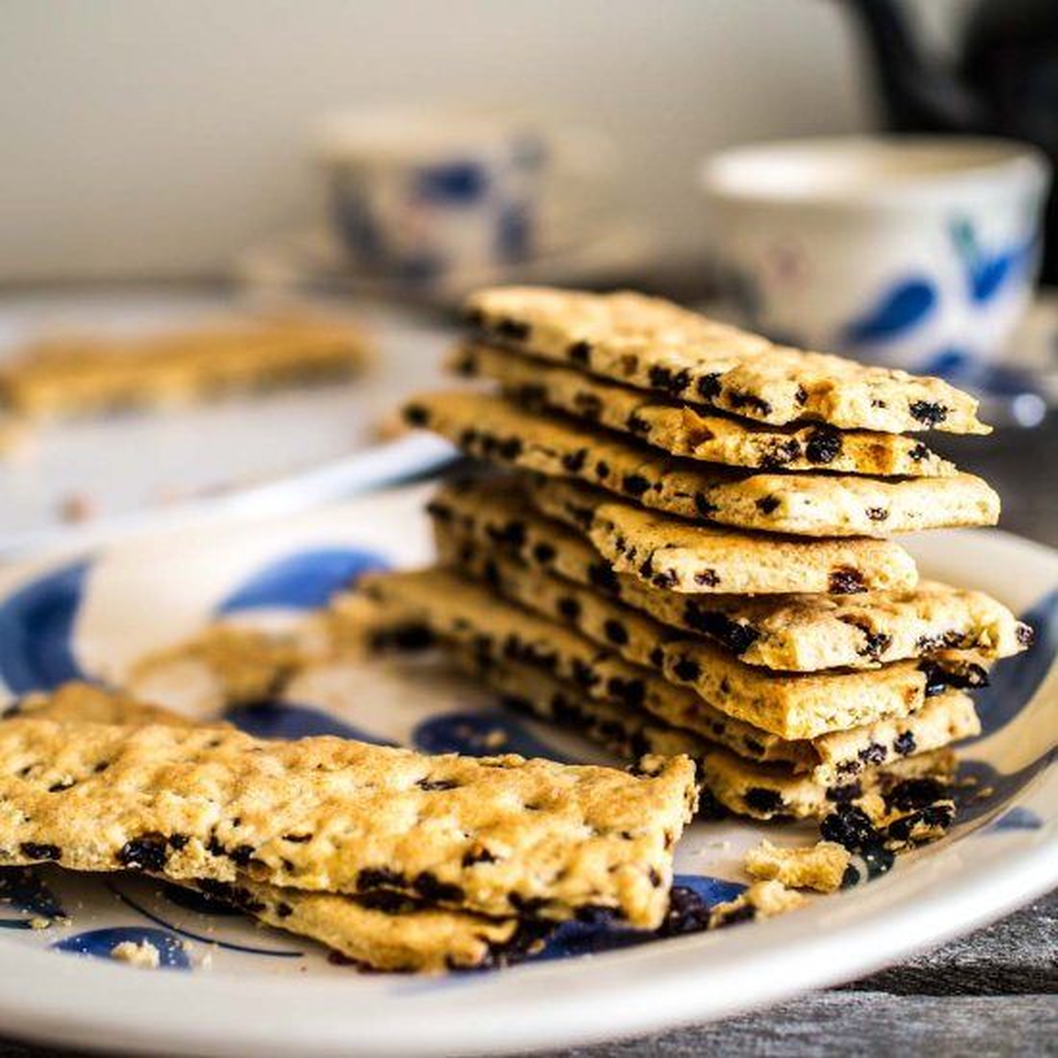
**More than 37 centimeters between the camera and the white teacup seen at (x=453, y=187)? Write 1 for yes and 0 for no.**
1

**More than 130 centimeters between the camera and the spot at pixel (x=453, y=210)? Write 1 for yes and 0 for no.**
0

**More than 40 centimeters between the camera and the spot at pixel (x=166, y=52)? Write 1 for yes and 0 for no.**
1

